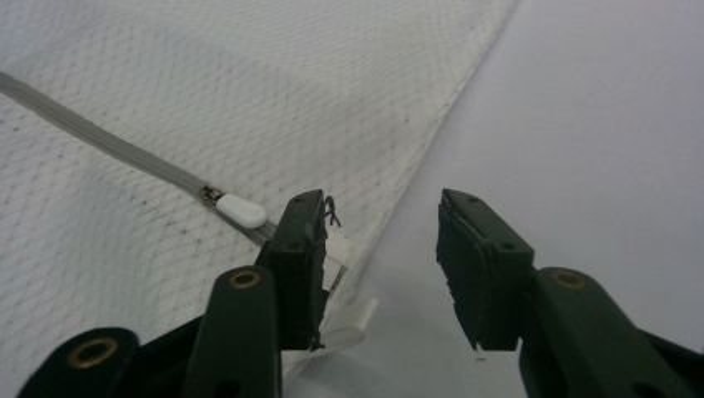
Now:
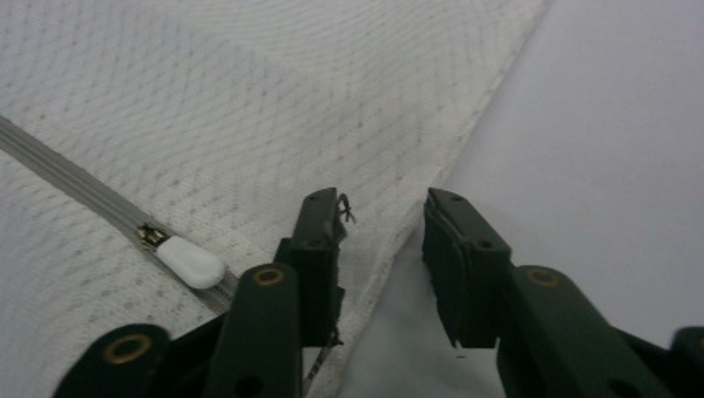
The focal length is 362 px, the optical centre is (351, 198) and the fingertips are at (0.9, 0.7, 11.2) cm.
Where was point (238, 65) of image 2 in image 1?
[266, 77]
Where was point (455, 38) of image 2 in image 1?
[430, 55]
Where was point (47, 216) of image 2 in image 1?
[130, 184]
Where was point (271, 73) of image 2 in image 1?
[292, 82]
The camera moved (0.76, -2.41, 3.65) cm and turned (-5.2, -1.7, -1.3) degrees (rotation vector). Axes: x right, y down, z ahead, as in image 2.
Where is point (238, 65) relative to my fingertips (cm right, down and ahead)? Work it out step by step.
In image 1: (266, 77)
Lens distortion: small
Without the rotation = (266, 77) rotated by (5.2, 1.7, 1.3) degrees = (278, 38)
Disparity in x = 278 − 238 = 40 px
Pixels from centre = 278 − 351 = -73 px
Depth = (focal length × move right − pixels from centre × move ahead) ÷ disparity = (362 × 0.76 − (-73) × 3.65) ÷ 40 = (275.12 − (-266.45)) ÷ 40 = 541.57 ÷ 40 = 13.5 cm
Right of the camera = (x − centre x) × depth ÷ focal length = (238 − 351) × 13.5 ÷ 362 = -4.2 cm
Down from the camera = (y − centre y) × depth ÷ focal length = (65 − 198) × 13.5 ÷ 362 = -5.0 cm
Offset = (right, down, depth) − fingertips = (-4.2, -5.0, 13.5) − (0.9, 0.7, 11.2) = (-5.1, -5.7, 2.3) cm
Between the fingers? no
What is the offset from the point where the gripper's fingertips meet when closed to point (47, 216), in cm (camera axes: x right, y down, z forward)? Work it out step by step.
In image 1: (130, 184)
Lens distortion: small
Without the rotation = (130, 184) rotated by (5.2, 1.7, 1.3) degrees = (143, 147)
Disparity in x = 143 − 47 = 96 px
Pixels from centre = 143 − 351 = -208 px
Depth = (focal length × move right − pixels from centre × move ahead) ÷ disparity = (362 × 0.76 − (-208) × 3.65) ÷ 96 = (275.12 − (-759.2)) ÷ 96 = 1034.32 ÷ 96 = 10.8 cm
Right of the camera = (x − centre x) × depth ÷ focal length = (47 − 351) × 10.8 ÷ 362 = -9.1 cm
Down from the camera = (y − centre y) × depth ÷ focal length = (216 − 198) × 10.8 ÷ 362 = 0.5 cm
Offset = (right, down, depth) − fingertips = (-9.1, 0.5, 10.8) − (0.9, 0.7, 11.2) = (-10.0, -0.2, -0.4) cm
Between the fingers? no
